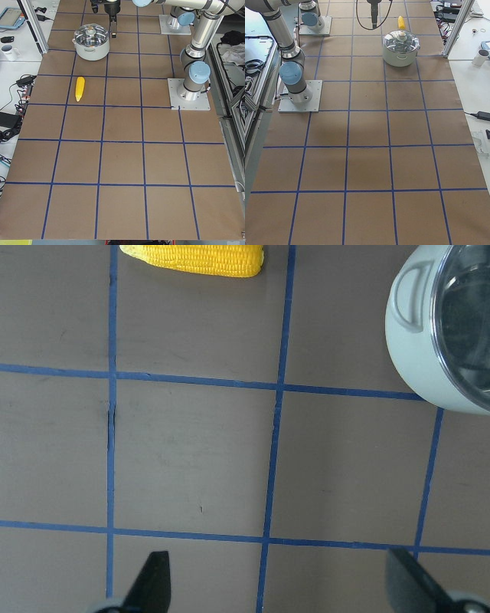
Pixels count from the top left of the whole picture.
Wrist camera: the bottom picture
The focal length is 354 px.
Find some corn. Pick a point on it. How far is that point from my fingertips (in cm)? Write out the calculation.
Where the fingertips would meet: at (274, 557), depth ~ 16.0 cm
Corn: at (200, 257), depth ~ 44.0 cm
Ahead = object depth - fingertip depth = 44.0 - 16.0 = 28.0 cm
Right of the fingertips ~ -7.2 cm
Down from the fingertips ~ -27.2 cm
Straight-line distance = sqrt(ahead**2 + right**2 + down**2) = sqrt(28.0**2 + (-7.2)**2 + (-27.2)**2) = 39.7 cm
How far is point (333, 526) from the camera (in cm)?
55.0
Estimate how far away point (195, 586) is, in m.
0.564
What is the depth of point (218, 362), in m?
0.504
